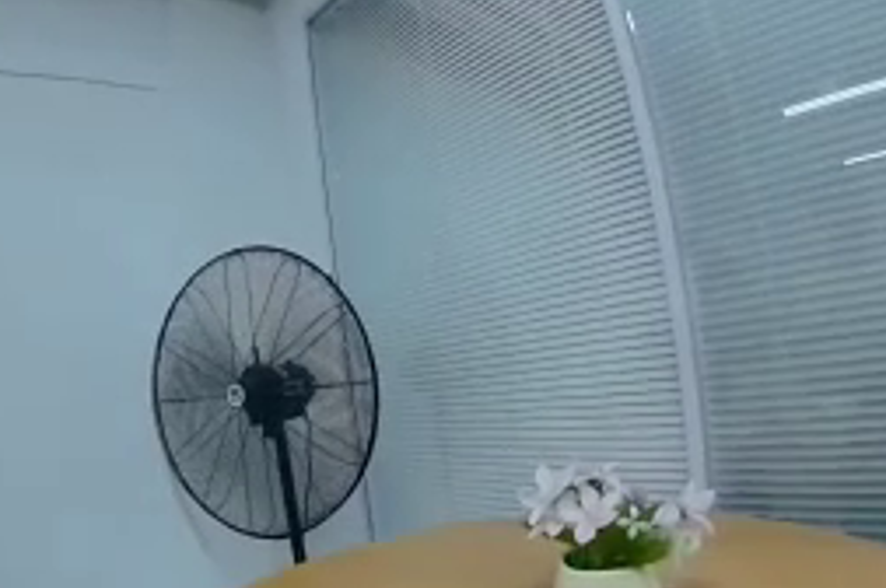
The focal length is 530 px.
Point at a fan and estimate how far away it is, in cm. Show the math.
Location: (267, 379)
Edge pixels: (207, 508), (325, 273)
Size in pixels = √((325 - 207)² + (508 - 273)²) = 263 px
Real size ≈ 71.8 cm
Depth = focal length × real size / size in pixels = 530 × 71.8 / 263 = 144.7 cm
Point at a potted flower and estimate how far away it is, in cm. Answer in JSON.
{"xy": [618, 537], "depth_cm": 51.3}
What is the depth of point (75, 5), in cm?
149.3
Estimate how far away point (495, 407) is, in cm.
128.8
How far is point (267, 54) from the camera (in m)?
1.926
